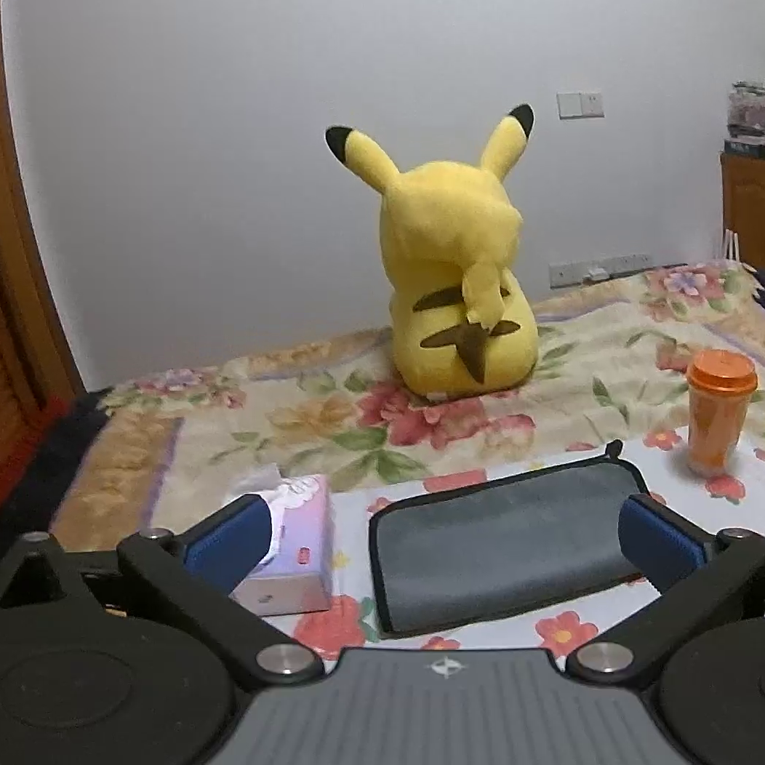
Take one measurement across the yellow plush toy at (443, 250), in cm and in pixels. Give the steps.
True size ≈ 37.1 cm
Endpoints: (433, 161), (461, 395)
Size in pixels = √((461 − 433)² + (395 − 161)²) = 236 px
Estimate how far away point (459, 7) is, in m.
1.482
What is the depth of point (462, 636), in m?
0.438
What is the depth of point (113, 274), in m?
1.635
